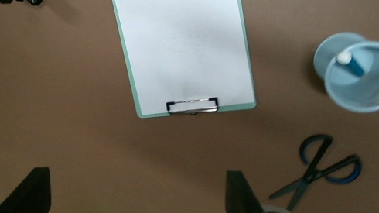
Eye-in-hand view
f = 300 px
So is the blue marker seen at (344, 60) left of the fingers, or right of them? right
The blue marker seen at (344, 60): still ahead of the fingertips after they advance 0.35 m in the direction they face? Yes or no? No.
Relative to the claw's center line in the wrist camera, how far up or down is the blue marker seen at (344, 60)? (in m) A rough figure will do. Leave out the unit. Count up as positive. +0.05
